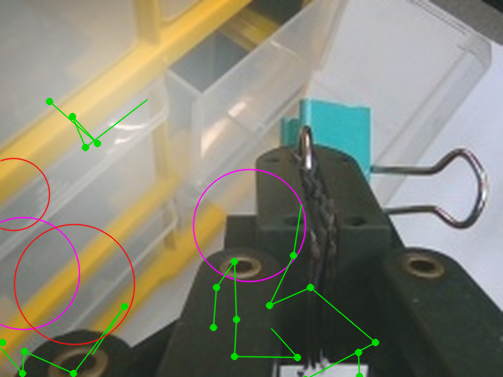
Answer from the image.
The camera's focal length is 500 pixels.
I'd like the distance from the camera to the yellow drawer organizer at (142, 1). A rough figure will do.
Somewhere near 16 cm.

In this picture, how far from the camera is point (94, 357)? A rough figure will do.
I'd say 6 cm.

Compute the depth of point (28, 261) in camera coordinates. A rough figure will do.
It's roughly 20 cm from the lens.

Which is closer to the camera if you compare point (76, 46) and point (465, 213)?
It's point (76, 46).

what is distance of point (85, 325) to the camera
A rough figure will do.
30 cm from the camera.

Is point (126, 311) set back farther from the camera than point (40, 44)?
Yes.

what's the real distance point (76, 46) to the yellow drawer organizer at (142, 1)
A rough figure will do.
I'd say 3 cm.

